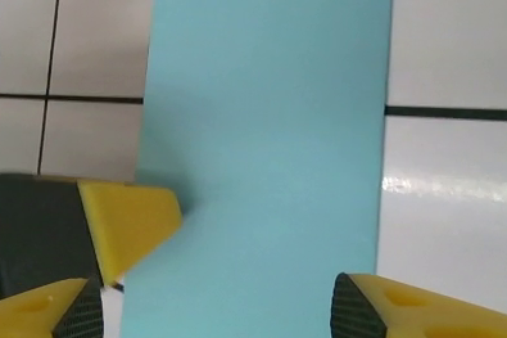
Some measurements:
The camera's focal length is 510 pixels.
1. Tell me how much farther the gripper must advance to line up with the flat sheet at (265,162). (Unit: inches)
3.8 inches
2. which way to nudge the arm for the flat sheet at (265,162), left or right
right
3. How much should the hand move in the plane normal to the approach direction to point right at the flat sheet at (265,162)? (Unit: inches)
right 0.8 inches, down 1.2 inches
